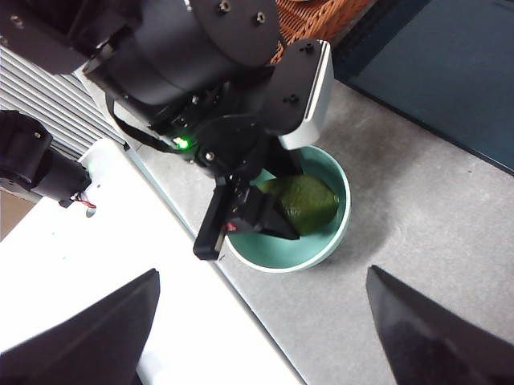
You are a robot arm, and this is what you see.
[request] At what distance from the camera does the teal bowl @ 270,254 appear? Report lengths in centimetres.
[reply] 33.9 centimetres
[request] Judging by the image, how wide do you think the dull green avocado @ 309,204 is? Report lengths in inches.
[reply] 2.1 inches
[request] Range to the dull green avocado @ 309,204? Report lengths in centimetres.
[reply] 30.0 centimetres
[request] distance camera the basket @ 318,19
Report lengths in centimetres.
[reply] 36.9 centimetres
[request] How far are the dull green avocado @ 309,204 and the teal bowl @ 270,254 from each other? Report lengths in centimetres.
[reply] 7.0 centimetres
